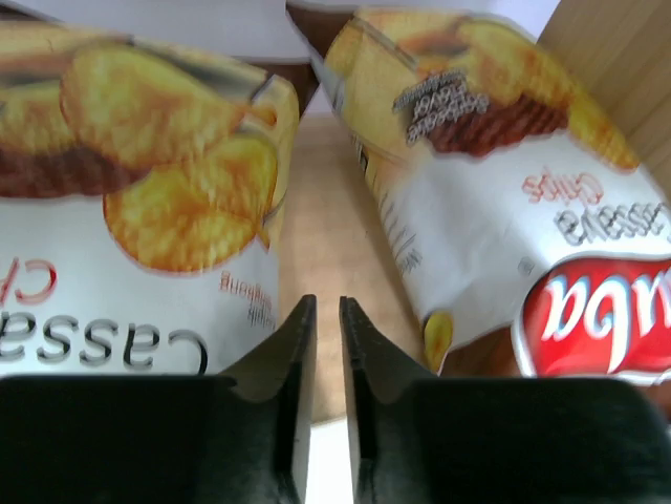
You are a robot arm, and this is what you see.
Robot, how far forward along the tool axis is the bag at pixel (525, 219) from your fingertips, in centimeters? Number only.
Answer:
2.8
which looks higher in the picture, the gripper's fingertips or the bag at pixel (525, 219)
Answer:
the bag at pixel (525, 219)
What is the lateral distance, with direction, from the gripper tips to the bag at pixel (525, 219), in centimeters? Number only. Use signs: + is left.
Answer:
-7.3
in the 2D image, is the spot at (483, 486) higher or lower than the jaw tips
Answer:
lower
